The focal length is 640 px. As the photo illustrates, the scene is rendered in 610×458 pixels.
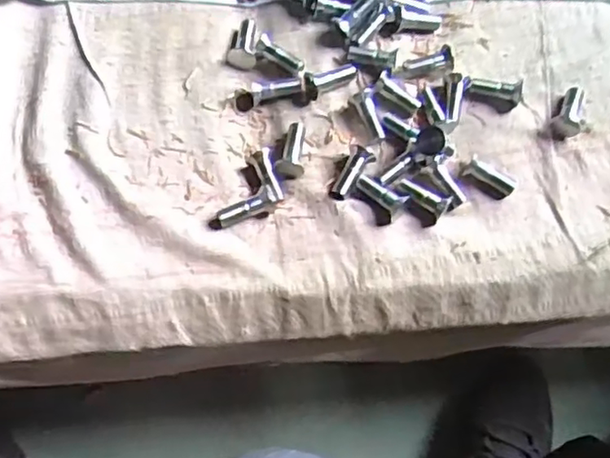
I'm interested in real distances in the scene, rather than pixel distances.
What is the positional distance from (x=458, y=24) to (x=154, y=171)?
25.1cm

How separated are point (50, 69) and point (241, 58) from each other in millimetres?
132

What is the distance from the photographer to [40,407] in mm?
627

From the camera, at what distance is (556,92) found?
0.463m

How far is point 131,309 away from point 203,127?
13.2 cm

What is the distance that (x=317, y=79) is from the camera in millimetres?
437

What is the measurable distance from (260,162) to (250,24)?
117 mm

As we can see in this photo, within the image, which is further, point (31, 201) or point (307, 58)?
point (307, 58)

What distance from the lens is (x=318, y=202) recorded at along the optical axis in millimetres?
415

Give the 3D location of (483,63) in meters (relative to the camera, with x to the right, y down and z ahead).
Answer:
(0.131, -0.121, 0.468)

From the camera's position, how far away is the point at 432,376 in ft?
2.158

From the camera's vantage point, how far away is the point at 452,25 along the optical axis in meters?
0.477

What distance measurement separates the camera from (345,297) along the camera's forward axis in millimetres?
402

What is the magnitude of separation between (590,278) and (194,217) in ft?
0.863

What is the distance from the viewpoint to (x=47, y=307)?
1.246 ft

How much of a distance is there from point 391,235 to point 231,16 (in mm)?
205

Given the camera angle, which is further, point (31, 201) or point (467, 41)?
point (467, 41)

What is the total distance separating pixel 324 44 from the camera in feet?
1.516

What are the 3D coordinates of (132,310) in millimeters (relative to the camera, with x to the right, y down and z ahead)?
(-104, 49, 383)

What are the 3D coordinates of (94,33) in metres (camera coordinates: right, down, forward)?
(-0.149, -0.139, 0.452)

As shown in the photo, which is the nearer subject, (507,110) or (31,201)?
(31,201)
